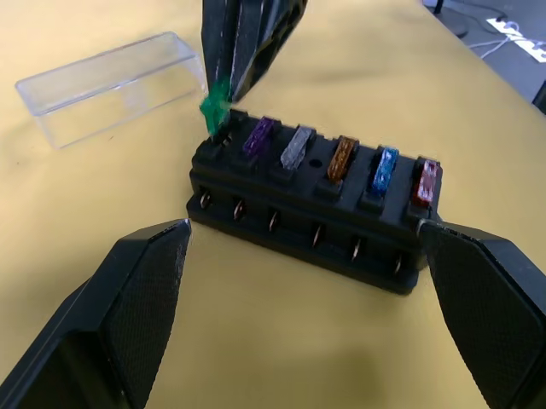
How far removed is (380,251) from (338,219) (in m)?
0.02

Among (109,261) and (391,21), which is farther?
(391,21)

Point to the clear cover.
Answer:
(107, 86)

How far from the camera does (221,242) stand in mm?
146

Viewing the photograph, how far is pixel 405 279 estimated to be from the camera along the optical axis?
123 millimetres

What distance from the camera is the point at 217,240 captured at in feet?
0.48

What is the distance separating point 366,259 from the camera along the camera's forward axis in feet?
0.42

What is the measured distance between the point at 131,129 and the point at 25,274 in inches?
3.47

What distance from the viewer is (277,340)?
11.8cm

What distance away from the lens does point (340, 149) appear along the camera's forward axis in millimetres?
133

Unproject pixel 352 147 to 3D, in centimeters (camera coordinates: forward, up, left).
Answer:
(13.4, 2.1, -3.1)

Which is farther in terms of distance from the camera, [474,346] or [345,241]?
[345,241]

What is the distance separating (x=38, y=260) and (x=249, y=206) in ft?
0.29

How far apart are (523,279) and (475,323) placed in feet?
0.05

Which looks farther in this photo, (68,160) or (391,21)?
(391,21)

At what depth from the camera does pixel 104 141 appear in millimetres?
179

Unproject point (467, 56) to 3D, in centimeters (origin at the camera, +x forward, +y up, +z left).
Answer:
(24.6, 10.5, -14.2)

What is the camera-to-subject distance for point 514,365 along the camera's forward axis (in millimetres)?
62
